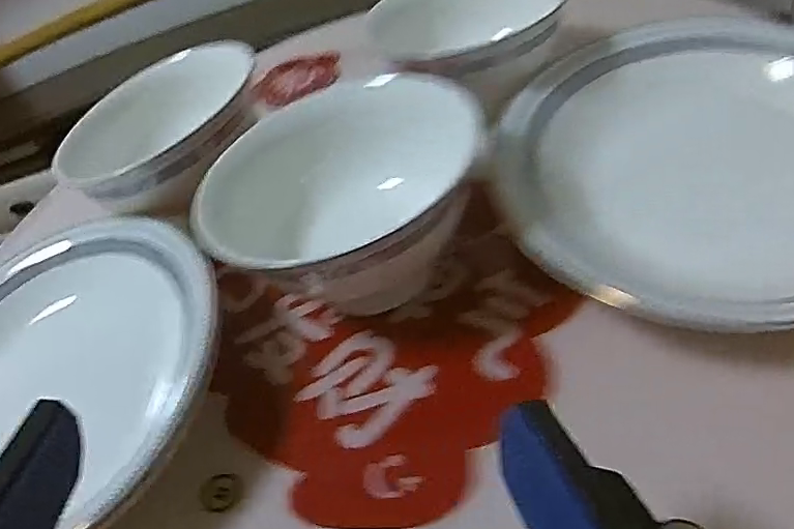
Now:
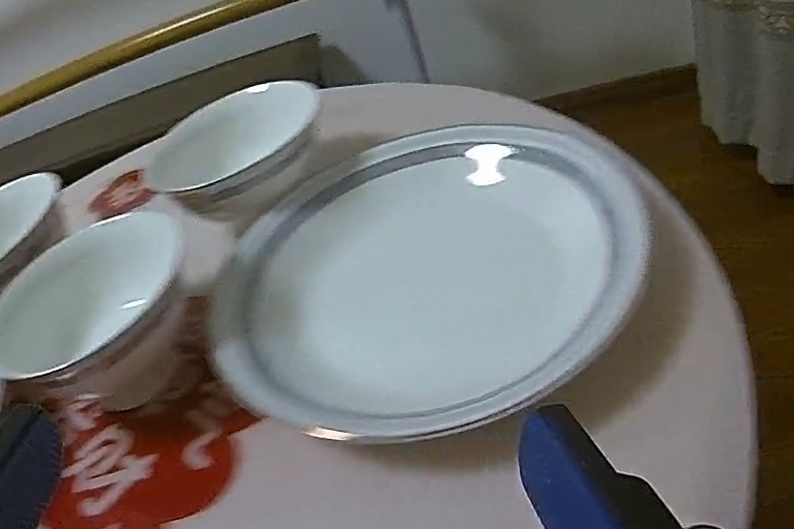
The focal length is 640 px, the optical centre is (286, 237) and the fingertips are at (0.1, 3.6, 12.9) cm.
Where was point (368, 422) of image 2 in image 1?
[727, 310]
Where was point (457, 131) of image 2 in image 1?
[708, 24]
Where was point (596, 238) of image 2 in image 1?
out of view
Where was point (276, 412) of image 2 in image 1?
[619, 295]
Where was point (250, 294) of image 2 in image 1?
[531, 174]
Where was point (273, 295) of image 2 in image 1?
[555, 176]
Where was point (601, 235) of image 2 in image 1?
out of view
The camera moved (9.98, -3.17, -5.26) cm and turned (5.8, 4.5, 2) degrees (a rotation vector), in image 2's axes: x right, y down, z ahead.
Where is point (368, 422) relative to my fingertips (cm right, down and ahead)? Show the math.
Match in image 1: (727, 310)
Lens distortion: too large to triangulate
Depth by eye ≈ 22.8 cm
Right of the camera ≈ 3.0 cm
Down from the camera ≈ 6.8 cm
From the fingertips = (right, down, depth) - fingertips = (3.0, 6.8, 22.8) - (0.1, 3.6, 12.9) = (2.9, 3.2, 9.9) cm
Would the fingertips close on that exact spot? no
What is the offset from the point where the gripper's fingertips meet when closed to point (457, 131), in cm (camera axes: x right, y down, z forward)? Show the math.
Match in image 1: (708, 24)
Lens distortion: too large to triangulate
Depth by eye ≈ 35.6 cm
Right of the camera ≈ 9.8 cm
Down from the camera ≈ -6.1 cm
From the fingertips = (right, down, depth) - fingertips = (9.8, -6.1, 35.6) - (0.1, 3.6, 12.9) = (9.7, -9.7, 22.7) cm
Would the fingertips close on that exact spot? no
